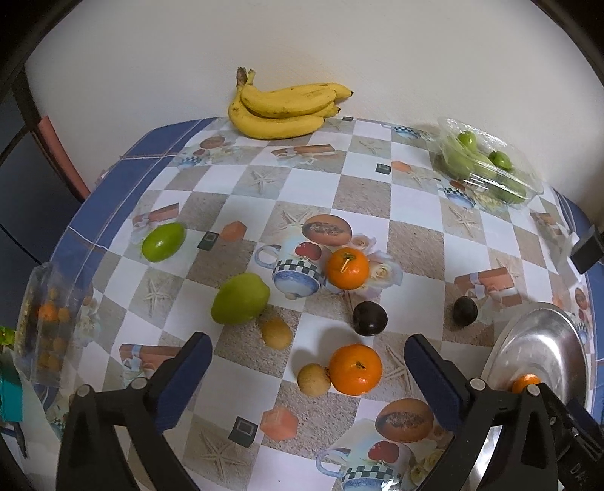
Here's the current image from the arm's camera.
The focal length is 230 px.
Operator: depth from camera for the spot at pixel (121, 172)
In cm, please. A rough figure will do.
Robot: Its depth is about 38 cm.
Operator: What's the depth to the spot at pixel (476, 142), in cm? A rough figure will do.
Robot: Estimated at 28 cm.
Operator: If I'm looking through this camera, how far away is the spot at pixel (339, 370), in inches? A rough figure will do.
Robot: Its depth is about 6 in.
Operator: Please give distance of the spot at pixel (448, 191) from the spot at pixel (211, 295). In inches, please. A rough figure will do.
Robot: It comes to 13 in.
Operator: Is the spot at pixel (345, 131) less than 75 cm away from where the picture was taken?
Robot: yes
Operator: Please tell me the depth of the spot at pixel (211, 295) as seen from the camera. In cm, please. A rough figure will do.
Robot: Depth: 22 cm.
